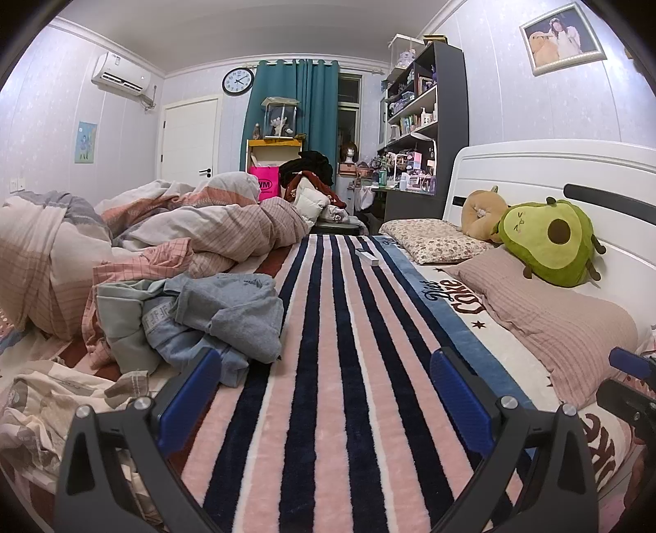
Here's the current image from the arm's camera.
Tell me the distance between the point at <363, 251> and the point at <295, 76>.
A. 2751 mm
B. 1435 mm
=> A
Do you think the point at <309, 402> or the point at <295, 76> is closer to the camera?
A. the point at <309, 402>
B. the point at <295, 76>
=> A
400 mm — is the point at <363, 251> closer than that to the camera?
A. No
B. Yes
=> A
